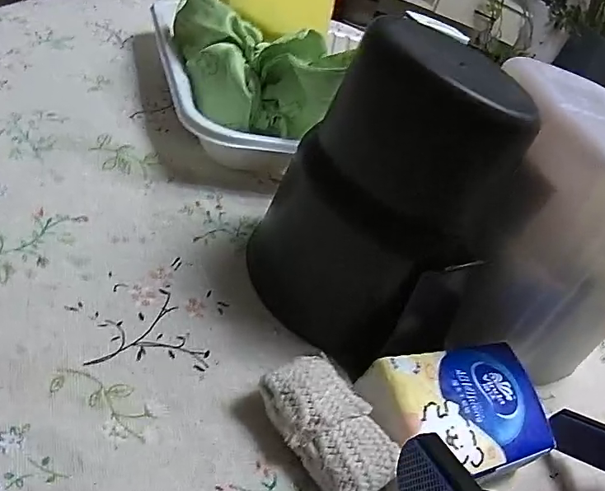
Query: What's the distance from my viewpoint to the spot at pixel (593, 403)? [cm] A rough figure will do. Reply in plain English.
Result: Close to 25 cm.
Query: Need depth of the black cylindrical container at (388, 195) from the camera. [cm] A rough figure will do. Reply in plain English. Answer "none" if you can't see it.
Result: The camera is 16 cm from the black cylindrical container at (388, 195).
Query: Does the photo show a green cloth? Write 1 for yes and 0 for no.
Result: 1
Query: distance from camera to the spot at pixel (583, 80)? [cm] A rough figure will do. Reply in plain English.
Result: It's roughly 21 cm from the lens.
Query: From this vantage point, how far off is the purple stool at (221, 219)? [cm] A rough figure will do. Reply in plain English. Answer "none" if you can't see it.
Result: none
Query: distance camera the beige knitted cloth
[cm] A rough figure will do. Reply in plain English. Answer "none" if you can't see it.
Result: Estimated at 15 cm.
